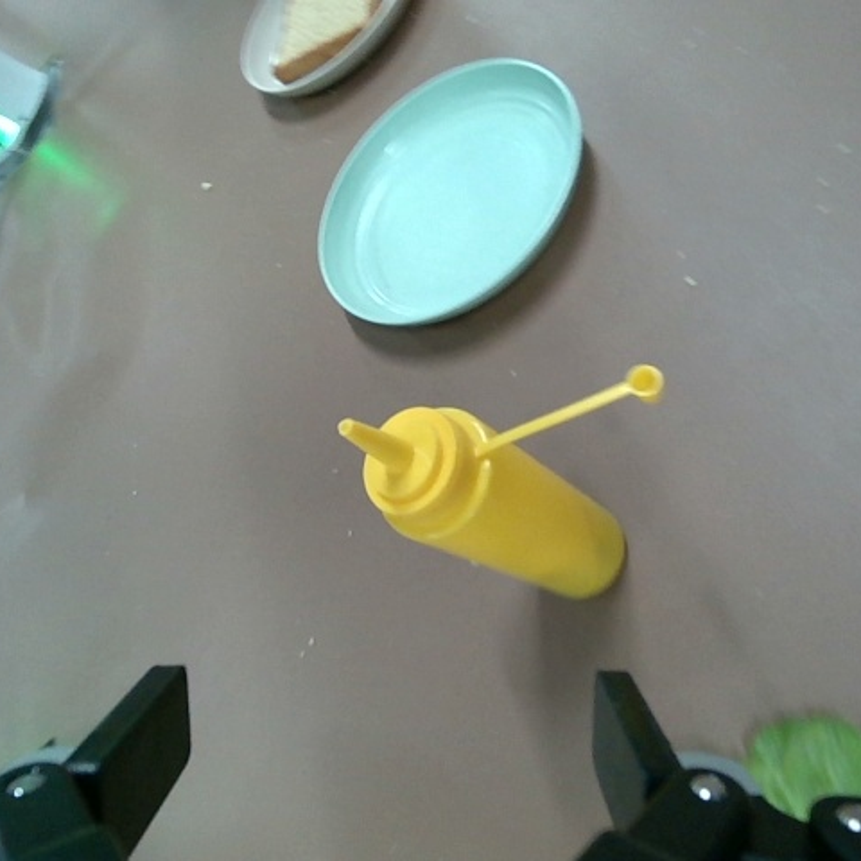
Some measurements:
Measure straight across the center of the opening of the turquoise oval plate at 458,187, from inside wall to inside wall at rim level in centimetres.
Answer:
19 cm
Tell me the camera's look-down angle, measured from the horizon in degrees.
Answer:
51 degrees
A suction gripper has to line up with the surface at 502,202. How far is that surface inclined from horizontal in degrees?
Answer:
3 degrees
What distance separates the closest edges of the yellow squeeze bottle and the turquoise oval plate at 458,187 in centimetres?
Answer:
14 cm
